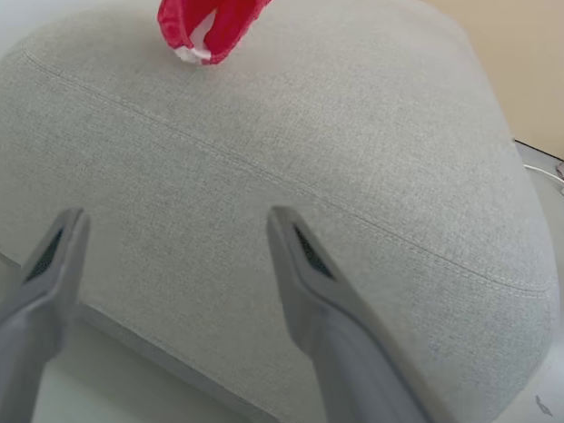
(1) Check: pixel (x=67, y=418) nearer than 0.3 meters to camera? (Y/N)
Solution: N.
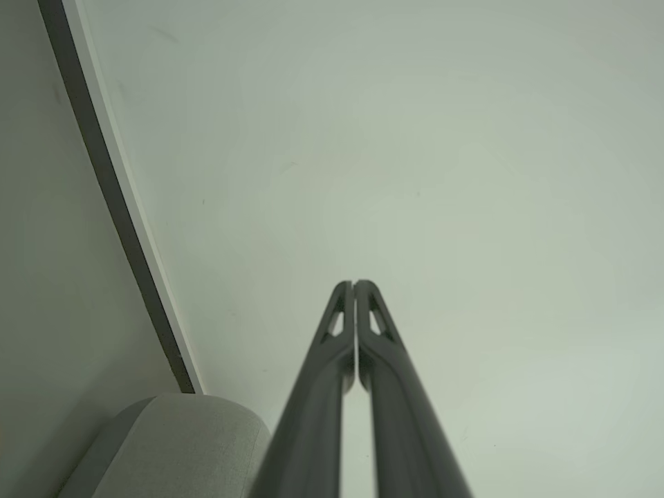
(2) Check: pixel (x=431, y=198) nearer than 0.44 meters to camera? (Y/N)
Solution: N.
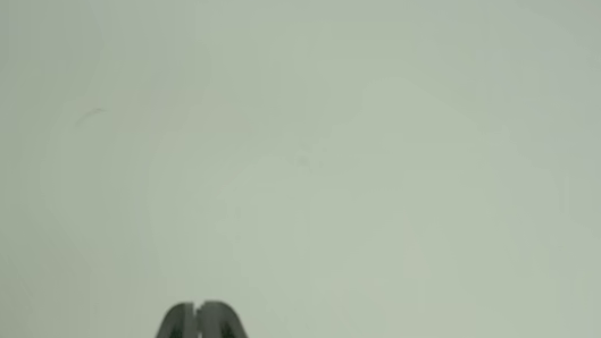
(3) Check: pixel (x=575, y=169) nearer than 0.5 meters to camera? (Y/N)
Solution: N.
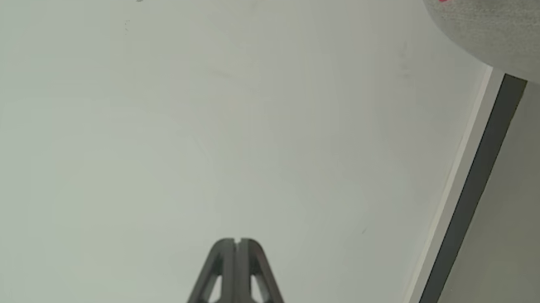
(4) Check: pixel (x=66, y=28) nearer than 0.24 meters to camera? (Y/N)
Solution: N.
